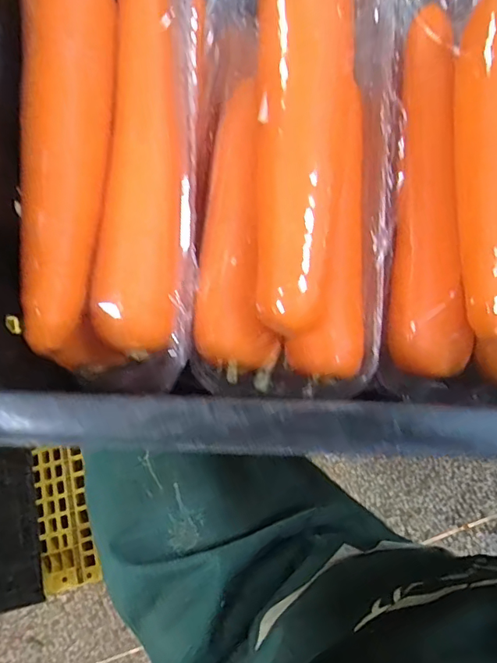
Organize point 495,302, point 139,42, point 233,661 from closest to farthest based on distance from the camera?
point 495,302, point 139,42, point 233,661

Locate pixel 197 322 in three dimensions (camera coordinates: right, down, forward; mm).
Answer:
(-24, -4, 230)

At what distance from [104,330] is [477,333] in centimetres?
16.9

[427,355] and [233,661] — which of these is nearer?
[427,355]

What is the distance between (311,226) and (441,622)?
21.7cm

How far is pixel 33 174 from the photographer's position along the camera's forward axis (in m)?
0.21

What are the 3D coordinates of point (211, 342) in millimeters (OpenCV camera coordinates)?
(-17, 6, 227)

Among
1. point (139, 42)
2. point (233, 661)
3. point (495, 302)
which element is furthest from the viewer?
point (233, 661)

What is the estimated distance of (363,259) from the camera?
0.24m

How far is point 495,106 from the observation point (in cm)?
20.6

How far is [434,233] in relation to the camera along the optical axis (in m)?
0.23

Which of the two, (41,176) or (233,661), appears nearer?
(41,176)

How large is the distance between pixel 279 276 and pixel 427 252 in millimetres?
82

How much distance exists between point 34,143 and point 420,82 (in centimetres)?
18.3

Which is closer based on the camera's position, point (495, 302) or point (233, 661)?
point (495, 302)

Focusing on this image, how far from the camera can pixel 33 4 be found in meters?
0.22

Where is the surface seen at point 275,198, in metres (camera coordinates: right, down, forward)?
(0.012, -0.056, 0.207)

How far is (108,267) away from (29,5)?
0.371 ft

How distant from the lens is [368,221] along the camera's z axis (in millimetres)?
239

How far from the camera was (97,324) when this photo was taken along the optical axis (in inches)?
8.57

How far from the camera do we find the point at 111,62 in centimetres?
22.5

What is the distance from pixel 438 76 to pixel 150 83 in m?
0.13

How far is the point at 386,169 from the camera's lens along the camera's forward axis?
0.23 metres
